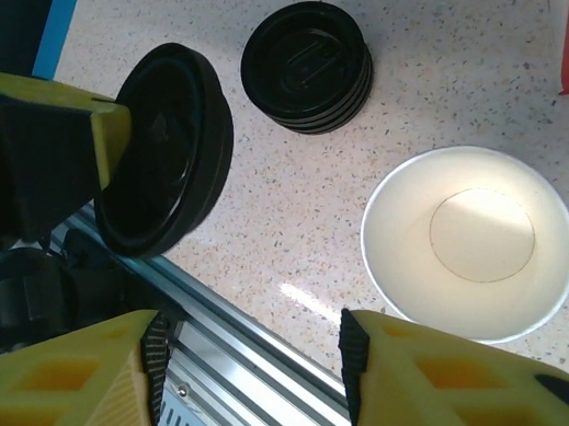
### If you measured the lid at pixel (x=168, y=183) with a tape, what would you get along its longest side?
8.3 cm

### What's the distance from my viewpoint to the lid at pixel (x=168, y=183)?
17.5 cm

